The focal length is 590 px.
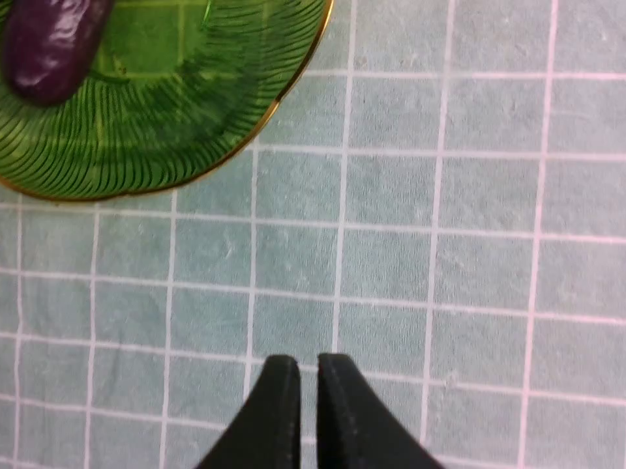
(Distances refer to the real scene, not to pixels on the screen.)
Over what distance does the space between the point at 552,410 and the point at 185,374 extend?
194 mm

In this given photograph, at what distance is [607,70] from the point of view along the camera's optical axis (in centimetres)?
29.0

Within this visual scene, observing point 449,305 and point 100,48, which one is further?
point 100,48

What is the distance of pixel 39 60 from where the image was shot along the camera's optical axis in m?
0.298

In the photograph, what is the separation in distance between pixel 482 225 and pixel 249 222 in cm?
12.2

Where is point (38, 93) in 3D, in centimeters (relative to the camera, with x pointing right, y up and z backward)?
(-14.4, 7.4, -30.8)

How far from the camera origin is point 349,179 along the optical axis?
1.026 ft

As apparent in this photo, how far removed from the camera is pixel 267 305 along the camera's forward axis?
1.059 ft

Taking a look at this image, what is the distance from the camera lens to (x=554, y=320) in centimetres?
29.7

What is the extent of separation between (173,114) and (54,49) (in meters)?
0.067

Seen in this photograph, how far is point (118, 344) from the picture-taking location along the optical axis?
0.340m

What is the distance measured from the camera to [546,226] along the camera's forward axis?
297 mm

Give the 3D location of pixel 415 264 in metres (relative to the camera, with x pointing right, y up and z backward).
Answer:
(0.053, -0.016, -0.308)

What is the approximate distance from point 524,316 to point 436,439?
0.255ft

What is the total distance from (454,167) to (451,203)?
18 millimetres

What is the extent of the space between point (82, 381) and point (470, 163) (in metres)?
0.252

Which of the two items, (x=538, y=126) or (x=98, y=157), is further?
(x=98, y=157)

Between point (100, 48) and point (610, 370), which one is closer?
point (610, 370)

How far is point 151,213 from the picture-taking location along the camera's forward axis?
33.4 centimetres

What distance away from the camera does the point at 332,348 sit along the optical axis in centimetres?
31.7

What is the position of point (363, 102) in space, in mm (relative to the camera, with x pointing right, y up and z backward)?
(26, 69, -310)
